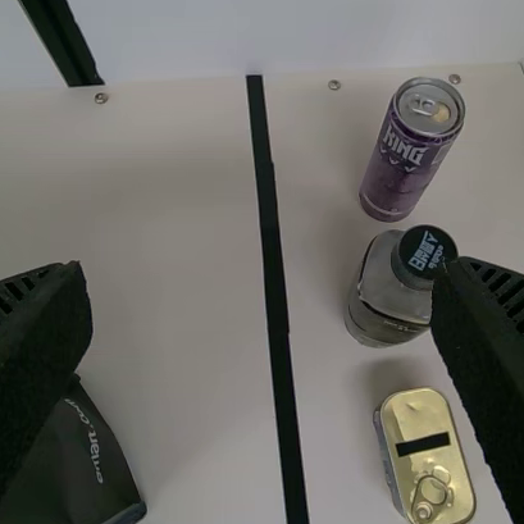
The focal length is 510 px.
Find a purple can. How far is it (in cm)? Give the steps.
Location: (422, 126)
Endpoints: (378, 139), (441, 161)
Span in the image = √((441 - 378)² + (161 - 139)²) = 67 px
Real span ≈ 5.2 cm
Distance = focal length · real span / span in the image = 510 · 5.2 / 67 = 39.6 cm
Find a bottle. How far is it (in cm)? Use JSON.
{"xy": [388, 311], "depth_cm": 34.7}
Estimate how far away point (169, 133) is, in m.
0.529
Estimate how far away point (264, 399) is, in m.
0.434
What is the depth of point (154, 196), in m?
0.501
